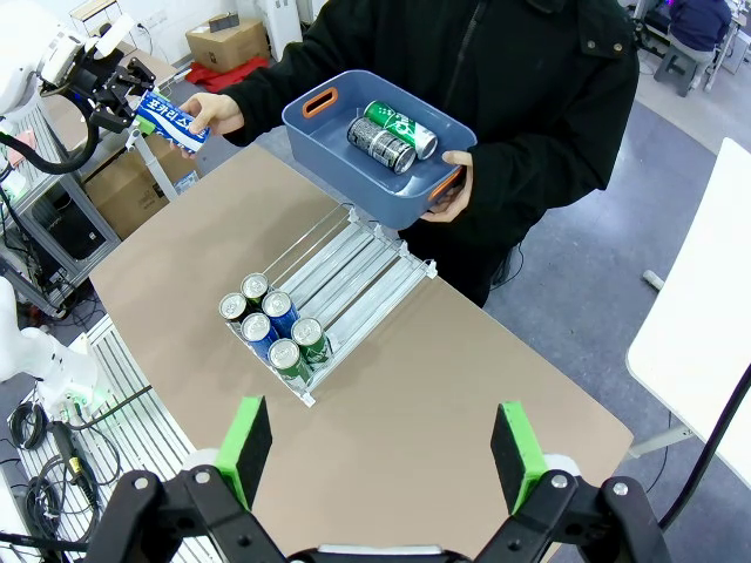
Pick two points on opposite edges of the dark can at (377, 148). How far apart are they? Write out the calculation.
Actual span ≈ 4.9 cm
Opposite edges: (372, 158), (388, 133)
Apparent span = sqrt((388 - 372)^2 + (158 - 133)^2) = 30 px
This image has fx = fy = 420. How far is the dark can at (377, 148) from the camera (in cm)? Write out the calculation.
Distance from the camera = focal length * actual span / apparent span = 420 * 4.9 / 30 = 68.6 cm
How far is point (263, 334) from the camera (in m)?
0.680
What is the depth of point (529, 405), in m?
0.734
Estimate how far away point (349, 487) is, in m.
0.686
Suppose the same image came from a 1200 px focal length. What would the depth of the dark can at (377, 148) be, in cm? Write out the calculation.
Distance from the camera = focal length * actual span / apparent span = 1200 * 4.9 / 30 = 196.0 cm
